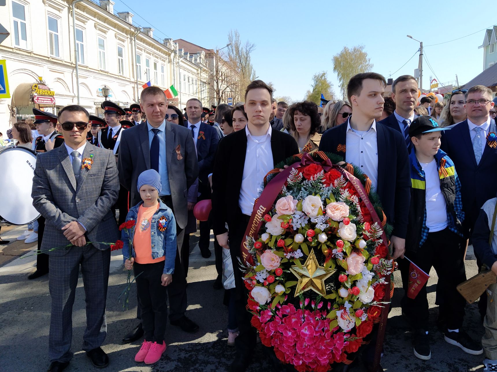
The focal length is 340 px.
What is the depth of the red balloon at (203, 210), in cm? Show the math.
Opposite edges: (202, 199), (202, 221)
Physical span: about 23.1 cm
Span in the image = 221 - 199 = 22 px
Distance from the camera = focal length * physical span / span in the image = 340 * 23.1 / 22 = 357.0 cm
